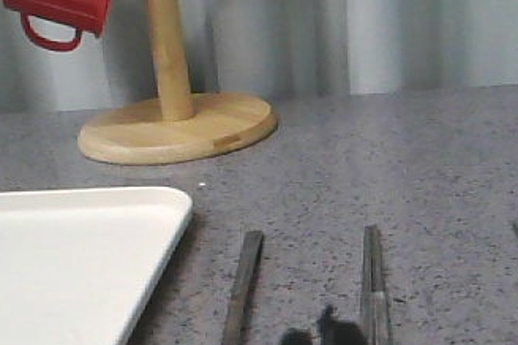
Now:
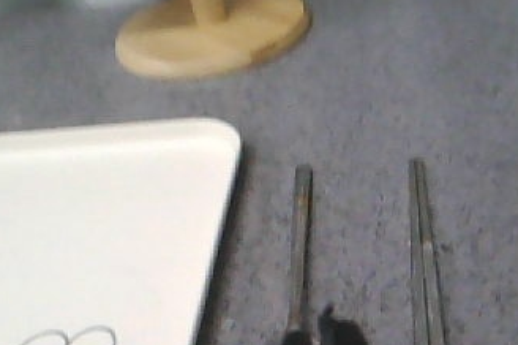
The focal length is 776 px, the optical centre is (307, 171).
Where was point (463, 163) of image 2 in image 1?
[421, 232]
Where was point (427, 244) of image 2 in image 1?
[379, 294]
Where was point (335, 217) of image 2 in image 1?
[283, 273]
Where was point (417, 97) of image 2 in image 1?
[377, 181]
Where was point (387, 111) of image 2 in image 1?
[346, 191]
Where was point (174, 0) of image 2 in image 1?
[144, 103]
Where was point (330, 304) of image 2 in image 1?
[268, 343]
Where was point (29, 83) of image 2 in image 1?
out of view
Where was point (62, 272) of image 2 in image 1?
out of view
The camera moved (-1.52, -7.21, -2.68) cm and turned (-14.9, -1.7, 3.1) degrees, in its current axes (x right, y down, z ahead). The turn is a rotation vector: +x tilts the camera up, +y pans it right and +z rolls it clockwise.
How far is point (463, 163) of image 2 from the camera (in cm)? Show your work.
In image 1: (421, 232)
Lens distortion: small
Without the rotation = (421, 232) rotated by (14.9, 1.7, -3.1) degrees = (444, 21)
Disparity in y = 21 − 163 = -142 px
Pixels from centre = 21 − 171 = -150 px
Depth = (focal length × move down − pixels from centre × move ahead) ÷ disparity = (776 × (-7.21) − (-150) × (-2.68)) ÷ (-142) = (-5594.96 − 402) ÷ (-142) = -5996.96 ÷ (-142) = 42.2 cm
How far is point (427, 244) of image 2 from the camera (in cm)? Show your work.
In image 1: (379, 294)
Lens distortion: small
Without the rotation = (379, 294) rotated by (14.9, 1.7, -3.1) degrees = (403, 86)
Disparity in y = 86 − 244 = -158 px
Pixels from centre = 86 − 171 = -85 px
Depth = (focal length × move down − pixels from centre × move ahead) ÷ disparity = (776 × (-7.21) − (-85) × (-2.68)) ÷ (-158) = (-5594.96 − 227.8) ÷ (-158) = -5822.76 ÷ (-158) = 36.9 cm
